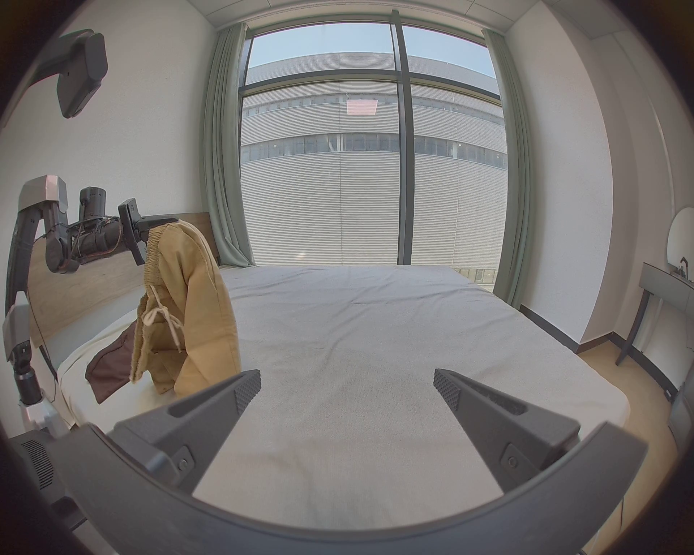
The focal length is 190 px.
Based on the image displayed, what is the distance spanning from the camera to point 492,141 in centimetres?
112.5

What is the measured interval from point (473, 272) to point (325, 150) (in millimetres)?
1623

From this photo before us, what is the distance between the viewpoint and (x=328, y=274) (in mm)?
1233

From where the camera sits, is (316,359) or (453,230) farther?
(453,230)

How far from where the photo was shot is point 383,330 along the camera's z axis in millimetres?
610

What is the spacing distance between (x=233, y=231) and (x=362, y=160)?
117.9 cm

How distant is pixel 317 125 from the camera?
1261 mm

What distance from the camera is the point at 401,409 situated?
1.066 feet

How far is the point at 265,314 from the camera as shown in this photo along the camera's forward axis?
0.714m

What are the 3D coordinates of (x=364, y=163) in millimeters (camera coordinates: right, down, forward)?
(148, -914, 1363)

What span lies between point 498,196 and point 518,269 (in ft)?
2.092

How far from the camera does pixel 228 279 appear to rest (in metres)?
1.110

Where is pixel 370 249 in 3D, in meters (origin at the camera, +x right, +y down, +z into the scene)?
(0.201, -0.236, 1.568)

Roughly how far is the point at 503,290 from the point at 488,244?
1.406 feet

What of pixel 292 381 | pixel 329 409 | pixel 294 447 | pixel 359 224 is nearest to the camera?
pixel 294 447

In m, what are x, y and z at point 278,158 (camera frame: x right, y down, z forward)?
(-0.555, -0.982, 1.330)

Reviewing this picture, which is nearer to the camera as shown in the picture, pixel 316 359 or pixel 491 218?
pixel 316 359

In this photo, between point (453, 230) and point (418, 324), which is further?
point (453, 230)

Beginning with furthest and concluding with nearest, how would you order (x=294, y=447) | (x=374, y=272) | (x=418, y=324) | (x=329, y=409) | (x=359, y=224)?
(x=359, y=224)
(x=374, y=272)
(x=418, y=324)
(x=329, y=409)
(x=294, y=447)

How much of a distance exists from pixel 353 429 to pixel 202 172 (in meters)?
1.883

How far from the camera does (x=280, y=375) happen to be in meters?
0.421

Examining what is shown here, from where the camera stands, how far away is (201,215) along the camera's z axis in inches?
48.58

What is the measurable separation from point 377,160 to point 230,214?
125.3cm
